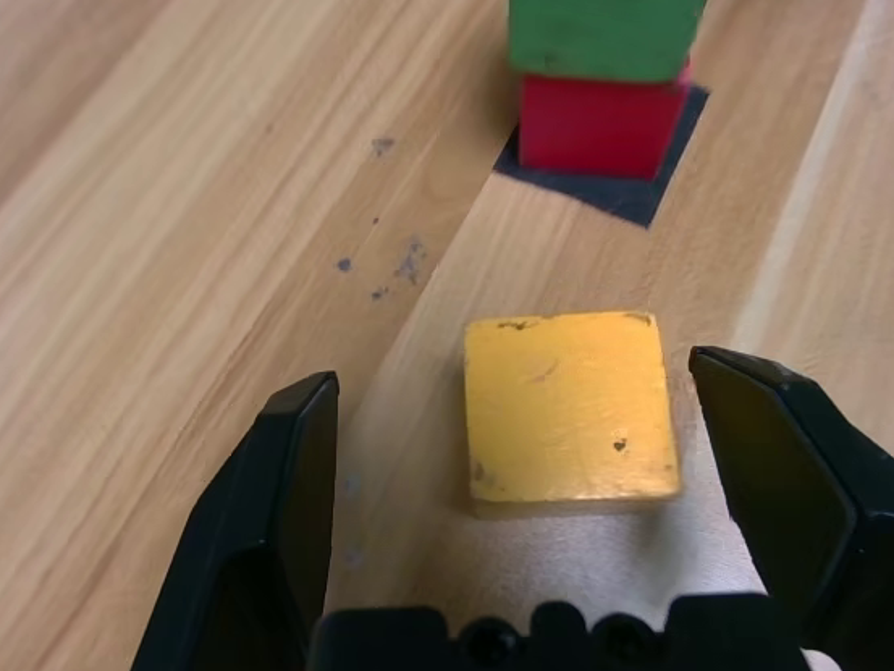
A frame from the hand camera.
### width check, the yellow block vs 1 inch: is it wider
yes

